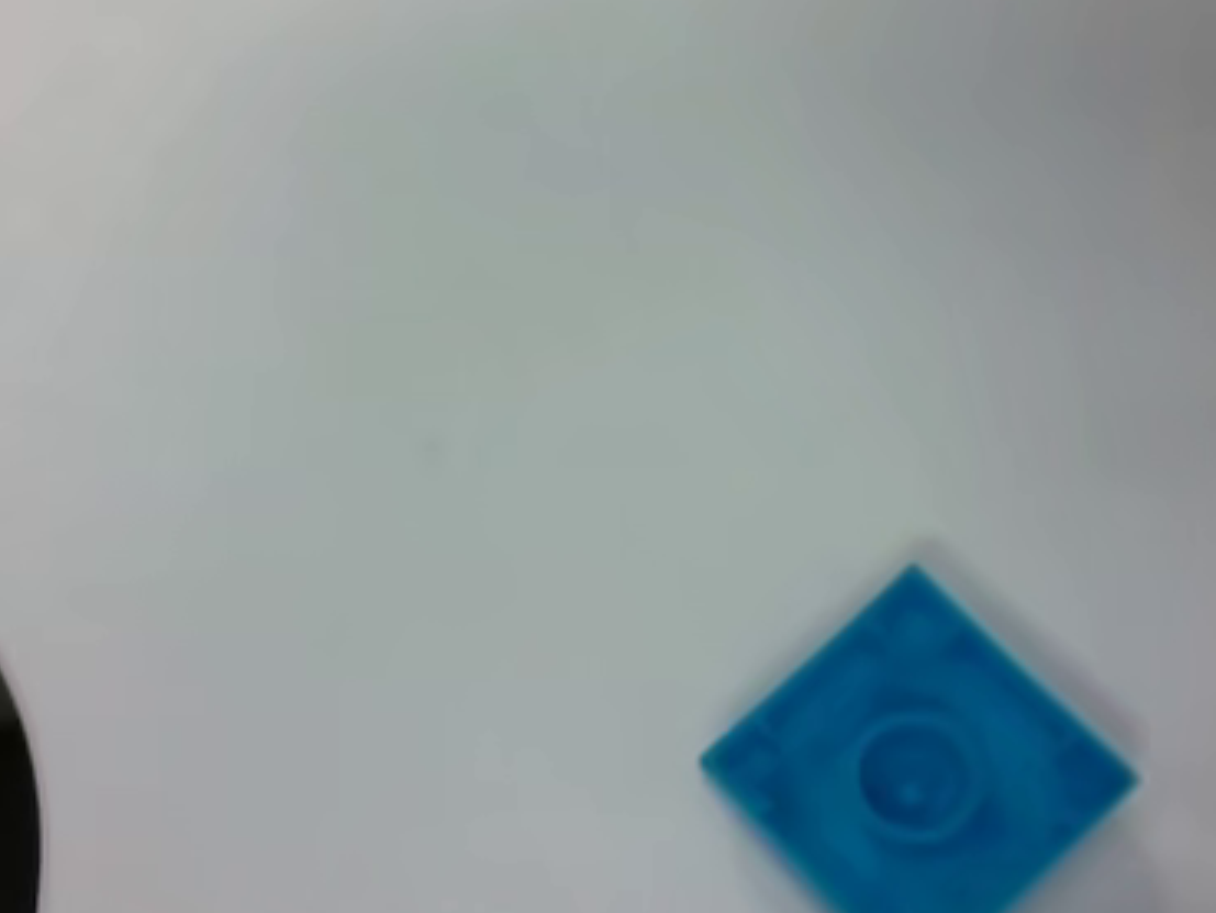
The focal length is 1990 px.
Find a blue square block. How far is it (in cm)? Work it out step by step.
Location: (917, 776)
Edge pixels: (806, 667), (1027, 889)
Size in pixels = √((1027 − 806)² + (889 − 667)²) = 313 px
Physical size ≈ 3.1 cm
Distance = focal length × physical size ÷ size in pixels = 1990 × 3.1 ÷ 313 = 19.7 cm
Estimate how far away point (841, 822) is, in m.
0.203
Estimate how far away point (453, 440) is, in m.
0.237
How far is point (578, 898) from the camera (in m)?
0.213
